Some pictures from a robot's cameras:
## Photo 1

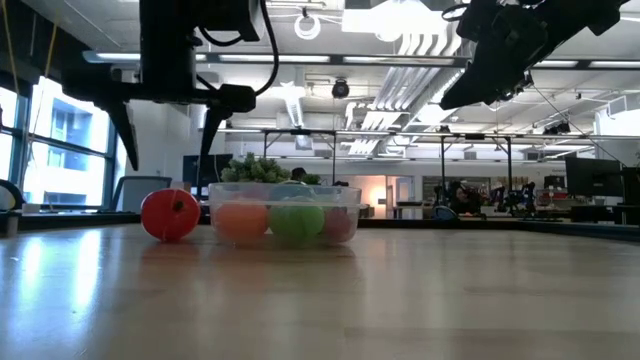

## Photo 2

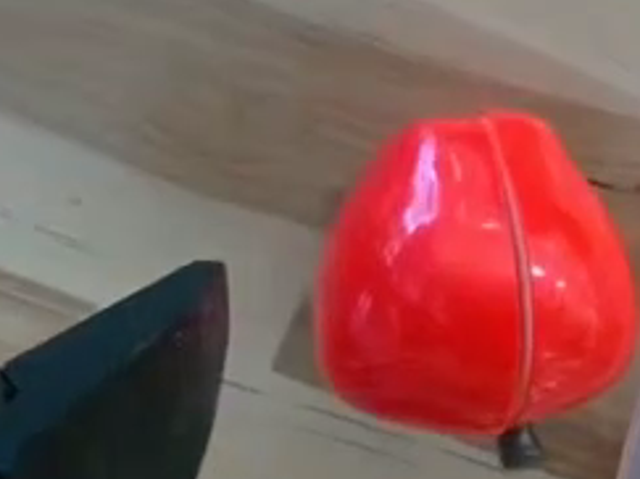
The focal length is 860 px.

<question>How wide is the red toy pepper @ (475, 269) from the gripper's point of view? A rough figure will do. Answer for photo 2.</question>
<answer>6 centimetres</answer>
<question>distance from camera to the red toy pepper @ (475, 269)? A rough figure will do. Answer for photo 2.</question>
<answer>15 centimetres</answer>
